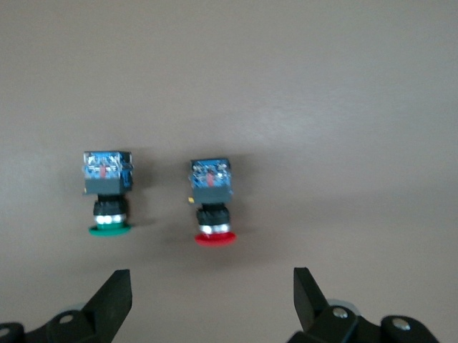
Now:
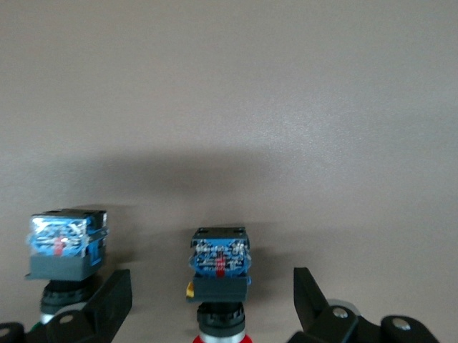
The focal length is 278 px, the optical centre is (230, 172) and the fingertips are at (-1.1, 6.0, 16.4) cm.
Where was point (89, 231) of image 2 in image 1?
[121, 162]
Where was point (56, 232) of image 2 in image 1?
[100, 161]
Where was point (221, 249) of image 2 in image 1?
[209, 167]
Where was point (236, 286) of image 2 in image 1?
[221, 192]
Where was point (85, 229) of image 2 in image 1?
[119, 160]
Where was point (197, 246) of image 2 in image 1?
[193, 166]
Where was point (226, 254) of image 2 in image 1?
[213, 170]
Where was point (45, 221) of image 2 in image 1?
[93, 155]
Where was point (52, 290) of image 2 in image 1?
[100, 200]
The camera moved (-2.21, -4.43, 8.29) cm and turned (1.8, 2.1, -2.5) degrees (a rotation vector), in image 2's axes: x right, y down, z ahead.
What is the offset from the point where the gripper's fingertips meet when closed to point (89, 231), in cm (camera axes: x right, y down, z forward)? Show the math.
Match in image 1: (121, 162)
Lens distortion: small
With the camera's turn undone = (121, 162) rotated by (-1.8, -2.1, 2.5) degrees = (110, 166)
Parallax in y = 166 - 231 = -65 px
Pixels from centre = 166 - 172 = -6 px
Depth = (focal length × move down - pixels from centre × move ahead) / parallax = (278 × (-4.43) - (-6) × 8.29) / (-65) = (-1231.54 - (-49.74)) / (-65) = -1181.8 / (-65) = 18.2 cm
Right of the camera ≈ -9.4 cm
Down from the camera ≈ 3.9 cm
Offset = (right, down, depth) - fingertips = (-9.4, 3.9, 18.2) - (-1.1, 6.0, 16.4) = (-8.3, -2.1, 1.8) cm
Between the fingers? no
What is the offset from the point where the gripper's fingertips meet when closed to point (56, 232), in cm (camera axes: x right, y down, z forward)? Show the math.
Match in image 1: (100, 161)
Lens distortion: small
With the camera's turn undone = (100, 161) rotated by (-1.8, -2.1, 2.5) degrees = (88, 164)
Parallax in y = 164 - 232 = -68 px
Pixels from centre = 164 - 172 = -8 px
Depth = (focal length × move down - pixels from centre × move ahead) / parallax = (278 × (-4.43) - (-8) × 8.29) / (-68) = (-1231.54 - (-66.32)) / (-68) = -1165.22 / (-68) = 17.1 cm
Right of the camera ≈ -10.9 cm
Down from the camera ≈ 3.7 cm
Offset = (right, down, depth) - fingertips = (-10.9, 3.7, 17.1) - (-1.1, 6.0, 16.4) = (-9.8, -2.3, 0.7) cm
Between the fingers? no
